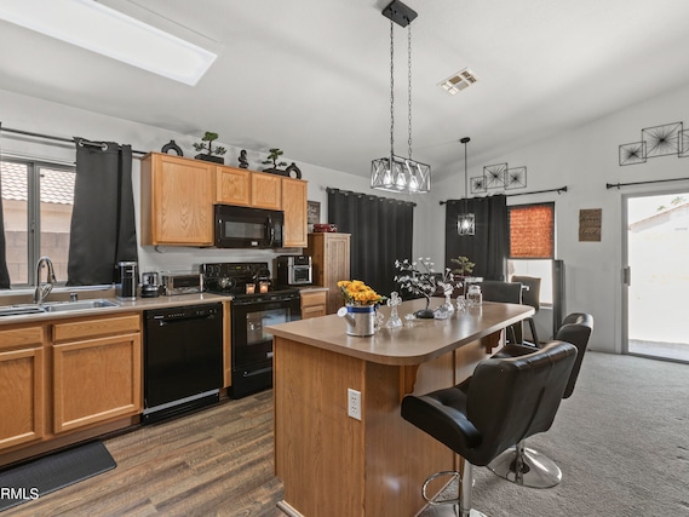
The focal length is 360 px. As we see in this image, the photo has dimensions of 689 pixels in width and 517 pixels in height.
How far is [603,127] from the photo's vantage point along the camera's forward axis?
15.9 feet

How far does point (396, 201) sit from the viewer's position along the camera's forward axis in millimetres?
5902

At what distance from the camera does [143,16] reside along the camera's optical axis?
2.27m

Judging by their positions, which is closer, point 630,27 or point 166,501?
point 166,501

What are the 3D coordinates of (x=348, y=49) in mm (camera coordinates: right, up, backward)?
(26, 1658, -2881)

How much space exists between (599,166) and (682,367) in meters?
2.59

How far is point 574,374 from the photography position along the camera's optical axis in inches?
84.8

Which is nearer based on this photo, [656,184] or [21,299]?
[21,299]

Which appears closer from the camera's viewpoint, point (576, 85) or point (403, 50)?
point (403, 50)

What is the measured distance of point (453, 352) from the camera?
2135mm

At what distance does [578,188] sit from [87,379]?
5.86m

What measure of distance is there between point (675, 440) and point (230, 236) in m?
3.92

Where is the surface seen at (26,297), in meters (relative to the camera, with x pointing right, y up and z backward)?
(-2.44, -0.30, -2.76)

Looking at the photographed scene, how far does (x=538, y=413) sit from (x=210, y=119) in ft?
11.4

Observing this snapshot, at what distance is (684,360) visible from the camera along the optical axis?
4302 millimetres

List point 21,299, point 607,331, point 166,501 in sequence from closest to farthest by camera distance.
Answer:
point 166,501
point 21,299
point 607,331

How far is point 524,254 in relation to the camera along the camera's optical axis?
5.50m

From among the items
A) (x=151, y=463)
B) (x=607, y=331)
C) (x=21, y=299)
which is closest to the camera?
(x=151, y=463)

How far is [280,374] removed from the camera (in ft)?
6.34

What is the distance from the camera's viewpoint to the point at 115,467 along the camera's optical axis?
224 cm

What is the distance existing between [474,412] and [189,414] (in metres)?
2.48

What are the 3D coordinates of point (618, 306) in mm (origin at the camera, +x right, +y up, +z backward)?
(3540, -627, -4747)

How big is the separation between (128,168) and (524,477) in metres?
3.80
